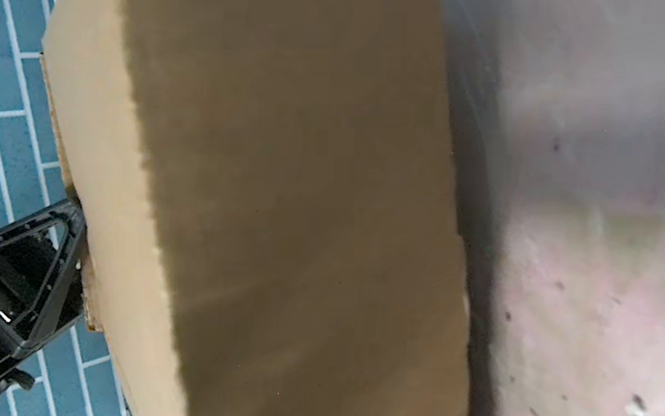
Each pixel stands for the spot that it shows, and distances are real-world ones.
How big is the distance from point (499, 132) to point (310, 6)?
0.047 m

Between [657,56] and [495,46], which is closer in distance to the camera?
[657,56]

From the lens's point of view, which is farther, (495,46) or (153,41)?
(495,46)

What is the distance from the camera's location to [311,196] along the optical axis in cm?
8.9

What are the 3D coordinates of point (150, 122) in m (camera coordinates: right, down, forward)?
(-0.024, -0.010, 0.076)

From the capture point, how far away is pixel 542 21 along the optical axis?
3.79 inches

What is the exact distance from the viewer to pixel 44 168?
72.8cm

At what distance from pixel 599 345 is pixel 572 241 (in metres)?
0.018

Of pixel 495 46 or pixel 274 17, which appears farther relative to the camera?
pixel 495 46

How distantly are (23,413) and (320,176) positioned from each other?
0.788m

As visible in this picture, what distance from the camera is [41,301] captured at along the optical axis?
32.1 cm

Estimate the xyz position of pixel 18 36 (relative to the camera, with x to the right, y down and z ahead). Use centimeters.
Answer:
(-37.8, -19.3, 70.7)

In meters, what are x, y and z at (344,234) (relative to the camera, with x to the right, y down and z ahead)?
(0.003, 0.005, 0.093)

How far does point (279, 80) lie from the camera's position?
8.4 centimetres

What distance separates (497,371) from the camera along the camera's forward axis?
4.75 inches

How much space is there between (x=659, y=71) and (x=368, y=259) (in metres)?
0.053

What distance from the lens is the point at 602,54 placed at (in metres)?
0.088

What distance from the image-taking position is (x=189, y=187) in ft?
0.263

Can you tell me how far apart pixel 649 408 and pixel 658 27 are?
58mm

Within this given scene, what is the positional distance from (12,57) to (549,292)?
760 millimetres

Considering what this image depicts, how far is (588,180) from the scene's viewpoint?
0.093 metres
